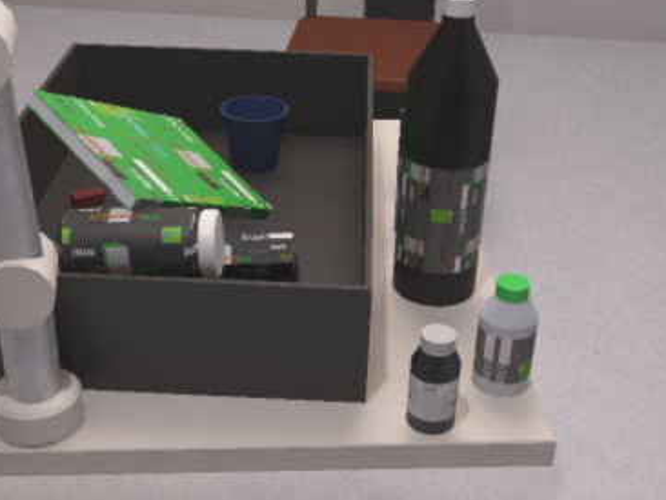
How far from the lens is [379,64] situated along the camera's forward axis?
94.34 inches

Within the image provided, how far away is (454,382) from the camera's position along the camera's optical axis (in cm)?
91.0

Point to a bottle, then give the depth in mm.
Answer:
(444, 160), 1034 mm

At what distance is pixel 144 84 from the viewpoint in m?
1.456

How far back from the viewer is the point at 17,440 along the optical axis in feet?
2.933

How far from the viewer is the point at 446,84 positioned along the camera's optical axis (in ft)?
3.285

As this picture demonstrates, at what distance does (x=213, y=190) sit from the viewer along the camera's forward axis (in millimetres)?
1091

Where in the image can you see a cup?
(253, 135)

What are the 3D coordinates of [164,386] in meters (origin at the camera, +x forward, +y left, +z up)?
(0.966, 0.152, -0.123)

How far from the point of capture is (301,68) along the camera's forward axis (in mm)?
1438

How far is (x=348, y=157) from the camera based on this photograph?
1.426 meters

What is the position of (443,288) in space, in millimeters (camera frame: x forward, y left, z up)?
(1103, -113, -39)
